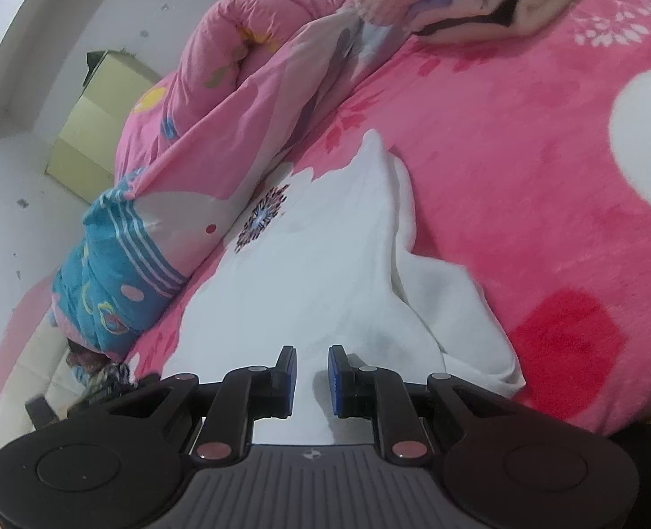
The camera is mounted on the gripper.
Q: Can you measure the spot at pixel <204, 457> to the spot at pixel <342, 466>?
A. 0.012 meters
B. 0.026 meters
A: B
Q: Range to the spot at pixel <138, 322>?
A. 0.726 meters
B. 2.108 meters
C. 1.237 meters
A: A
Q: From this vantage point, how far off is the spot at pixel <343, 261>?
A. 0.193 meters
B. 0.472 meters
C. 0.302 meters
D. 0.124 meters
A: A
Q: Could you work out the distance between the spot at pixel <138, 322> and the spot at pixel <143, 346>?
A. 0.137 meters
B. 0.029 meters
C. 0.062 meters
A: C
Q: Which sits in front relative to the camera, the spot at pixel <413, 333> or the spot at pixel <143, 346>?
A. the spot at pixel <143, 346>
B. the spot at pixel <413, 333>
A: B
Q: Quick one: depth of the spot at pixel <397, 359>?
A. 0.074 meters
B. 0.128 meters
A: B
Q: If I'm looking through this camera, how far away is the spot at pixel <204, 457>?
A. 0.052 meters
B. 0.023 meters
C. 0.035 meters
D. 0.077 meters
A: A
